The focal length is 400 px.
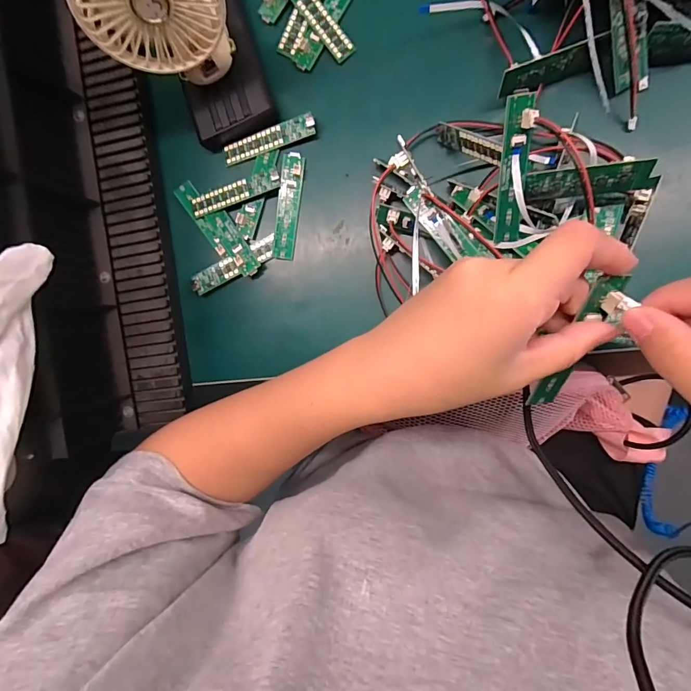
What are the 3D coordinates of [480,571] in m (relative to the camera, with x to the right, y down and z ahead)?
(0.073, 0.123, 0.218)

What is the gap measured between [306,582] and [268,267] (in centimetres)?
24.1

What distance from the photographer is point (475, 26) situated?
300mm

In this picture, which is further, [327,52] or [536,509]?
[327,52]

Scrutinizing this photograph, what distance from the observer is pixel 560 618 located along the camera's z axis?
198 millimetres

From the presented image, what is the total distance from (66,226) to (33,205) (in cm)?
2.9

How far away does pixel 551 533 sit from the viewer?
24.7 centimetres

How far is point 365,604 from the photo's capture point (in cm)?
18.7

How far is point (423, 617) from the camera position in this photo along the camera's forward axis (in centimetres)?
19.0

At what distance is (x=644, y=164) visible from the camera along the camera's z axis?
23.6cm

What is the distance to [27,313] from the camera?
0.230 m

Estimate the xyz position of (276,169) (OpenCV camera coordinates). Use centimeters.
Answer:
(-5.6, -14.4, 32.8)

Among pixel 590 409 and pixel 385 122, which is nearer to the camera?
pixel 385 122

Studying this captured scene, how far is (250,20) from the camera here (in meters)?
0.328

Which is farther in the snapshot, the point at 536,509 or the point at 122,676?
the point at 536,509

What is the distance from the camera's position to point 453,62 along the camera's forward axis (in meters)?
0.307

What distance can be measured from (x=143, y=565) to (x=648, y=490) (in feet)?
1.533

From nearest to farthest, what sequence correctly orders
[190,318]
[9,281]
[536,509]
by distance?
1. [9,281]
2. [536,509]
3. [190,318]

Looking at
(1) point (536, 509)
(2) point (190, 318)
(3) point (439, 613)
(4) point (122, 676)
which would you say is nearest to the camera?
(4) point (122, 676)

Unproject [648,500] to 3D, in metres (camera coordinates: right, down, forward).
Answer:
(0.311, 0.159, 0.413)

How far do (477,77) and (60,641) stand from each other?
1.358 feet

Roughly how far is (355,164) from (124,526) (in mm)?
296

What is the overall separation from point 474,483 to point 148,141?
15.23 inches
